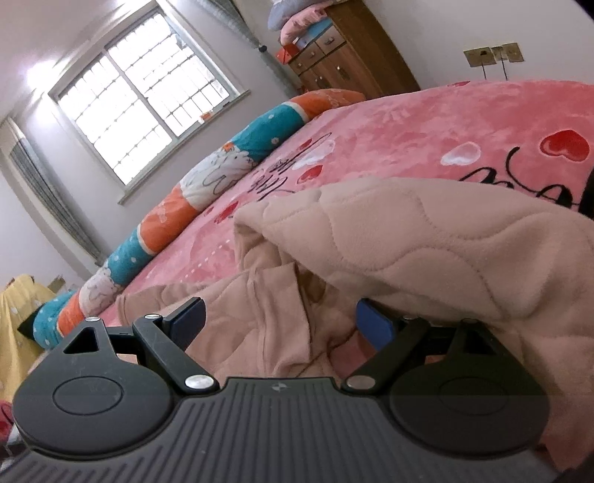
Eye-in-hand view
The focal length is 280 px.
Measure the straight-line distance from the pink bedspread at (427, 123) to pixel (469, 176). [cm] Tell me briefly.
The 3D distance between the pink bedspread at (427, 123) and pixel (469, 176) comes to 16.4 centimetres.
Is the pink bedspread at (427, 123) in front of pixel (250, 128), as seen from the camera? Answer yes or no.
yes
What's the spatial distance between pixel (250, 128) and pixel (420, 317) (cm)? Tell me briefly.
The distance of pixel (250, 128) from pixel (420, 317) is about 92.5 centimetres.
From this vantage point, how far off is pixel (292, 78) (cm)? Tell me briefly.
Pixel (292, 78) lies at roughly 191.1 centimetres from the camera.
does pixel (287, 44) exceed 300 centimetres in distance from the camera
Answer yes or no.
no
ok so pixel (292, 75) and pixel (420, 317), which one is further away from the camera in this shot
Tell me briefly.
Measured from the camera, the farther of pixel (292, 75) and pixel (420, 317) is pixel (292, 75).
